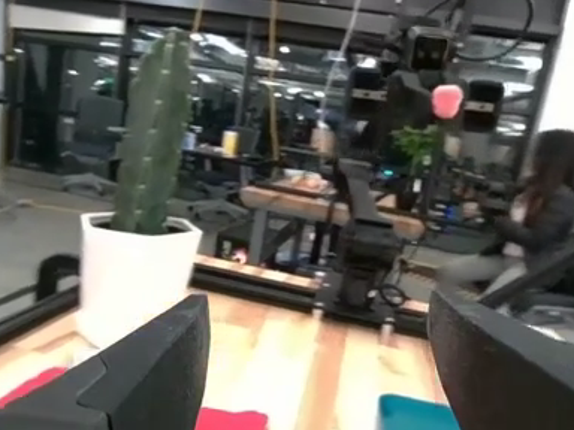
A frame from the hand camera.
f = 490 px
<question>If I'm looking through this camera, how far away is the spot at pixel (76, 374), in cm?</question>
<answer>6.7 centimeters</answer>
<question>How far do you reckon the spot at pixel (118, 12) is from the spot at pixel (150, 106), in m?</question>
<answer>5.066 meters</answer>
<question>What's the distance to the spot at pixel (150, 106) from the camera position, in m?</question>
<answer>0.539 meters</answer>
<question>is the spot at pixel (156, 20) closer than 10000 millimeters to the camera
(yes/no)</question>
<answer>yes</answer>
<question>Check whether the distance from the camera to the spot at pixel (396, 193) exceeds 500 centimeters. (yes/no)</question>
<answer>no</answer>
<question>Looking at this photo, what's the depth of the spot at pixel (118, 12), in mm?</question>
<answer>4941 millimeters</answer>
